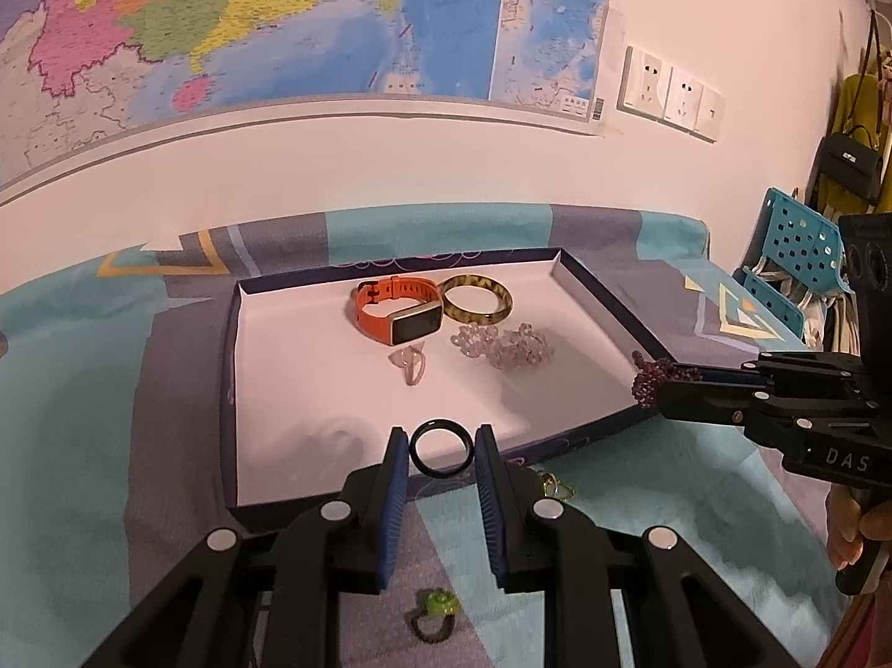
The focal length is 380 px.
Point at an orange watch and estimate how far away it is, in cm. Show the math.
Pixel: (406, 325)
Opposite edges: (356, 316), (442, 303)
Size in the image = √((442 − 356)² + (316 − 303)²) = 87 px
Physical size ≈ 6.3 cm
Distance = focal length × physical size ÷ size in the image = 380 × 6.3 ÷ 87 = 27.5 cm
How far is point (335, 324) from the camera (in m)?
0.280
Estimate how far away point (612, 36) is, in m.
0.297
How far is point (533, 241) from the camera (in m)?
0.425
